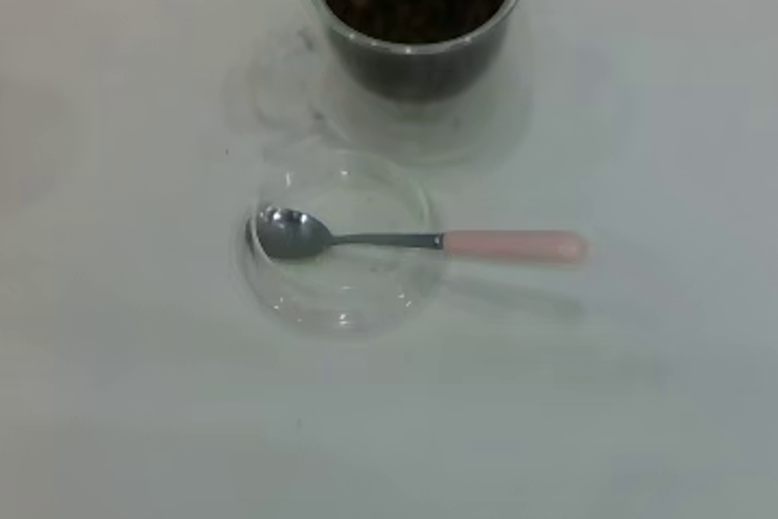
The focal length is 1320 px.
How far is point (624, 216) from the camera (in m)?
0.573
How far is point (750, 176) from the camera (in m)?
0.584
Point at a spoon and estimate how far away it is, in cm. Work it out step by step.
Pixel: (290, 233)
Opposite edges: (253, 233), (576, 236)
Size in pixels = √((576 − 253)² + (236 − 233)²) = 323 px
Physical size ≈ 13.8 cm
Distance from the camera = focal length × physical size / size in pixels = 1320 × 13.8 / 323 = 56.4 cm
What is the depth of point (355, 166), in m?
0.584
